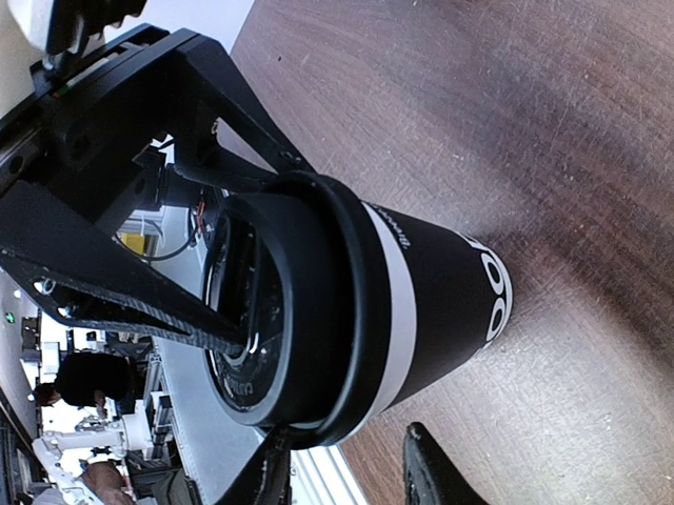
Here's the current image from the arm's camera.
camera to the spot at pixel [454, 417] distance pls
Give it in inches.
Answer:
7.1 in
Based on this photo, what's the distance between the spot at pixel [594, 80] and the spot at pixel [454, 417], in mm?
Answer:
192 mm
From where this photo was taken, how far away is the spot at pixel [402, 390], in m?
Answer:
0.096 m
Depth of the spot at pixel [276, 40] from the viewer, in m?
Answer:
0.379 m
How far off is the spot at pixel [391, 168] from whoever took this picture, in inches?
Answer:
9.1 in
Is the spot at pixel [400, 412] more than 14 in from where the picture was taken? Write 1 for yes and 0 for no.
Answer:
0
